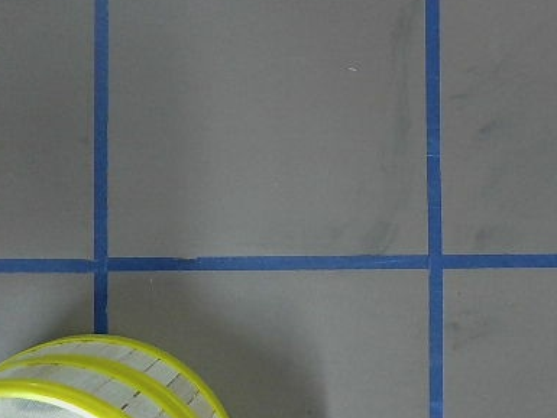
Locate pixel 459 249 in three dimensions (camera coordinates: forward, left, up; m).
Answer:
(0.473, -0.130, -0.030)

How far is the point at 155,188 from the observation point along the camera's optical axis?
504 millimetres

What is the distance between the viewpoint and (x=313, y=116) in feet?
1.593

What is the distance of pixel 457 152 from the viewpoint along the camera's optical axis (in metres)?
0.471

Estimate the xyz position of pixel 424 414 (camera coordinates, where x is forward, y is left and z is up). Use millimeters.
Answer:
(481, -105, -149)

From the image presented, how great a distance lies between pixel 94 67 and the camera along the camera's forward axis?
1.665 ft

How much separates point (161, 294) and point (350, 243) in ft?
0.470

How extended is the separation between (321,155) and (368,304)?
11.3 centimetres

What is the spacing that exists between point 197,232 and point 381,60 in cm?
18.4

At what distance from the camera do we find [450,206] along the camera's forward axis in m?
0.473

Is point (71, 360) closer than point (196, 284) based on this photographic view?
Yes

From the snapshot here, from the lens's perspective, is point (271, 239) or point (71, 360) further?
point (271, 239)

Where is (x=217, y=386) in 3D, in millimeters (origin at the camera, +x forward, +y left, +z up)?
(501, 43, -129)

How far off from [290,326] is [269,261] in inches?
1.95

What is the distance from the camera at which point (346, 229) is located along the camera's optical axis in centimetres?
48.5

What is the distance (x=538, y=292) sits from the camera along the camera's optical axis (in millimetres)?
466

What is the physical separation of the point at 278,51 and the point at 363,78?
0.066m

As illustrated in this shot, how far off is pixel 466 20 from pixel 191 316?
0.294 m

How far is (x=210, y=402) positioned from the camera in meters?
0.486

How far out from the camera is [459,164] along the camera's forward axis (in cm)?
47.1

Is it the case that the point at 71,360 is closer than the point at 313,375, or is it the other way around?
the point at 71,360
